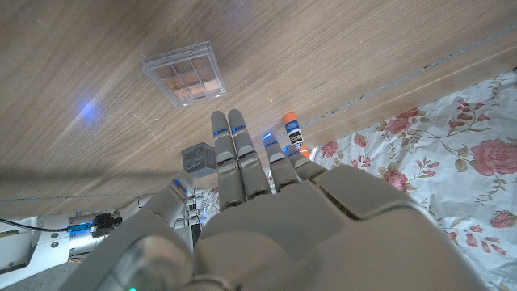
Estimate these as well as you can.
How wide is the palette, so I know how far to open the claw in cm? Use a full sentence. The real-world width of the palette is close to 6.8 centimetres.
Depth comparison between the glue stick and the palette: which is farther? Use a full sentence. Of the two, the glue stick and the palette, the farther is the glue stick.
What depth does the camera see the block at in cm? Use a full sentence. The depth of the block is 38.0 centimetres.
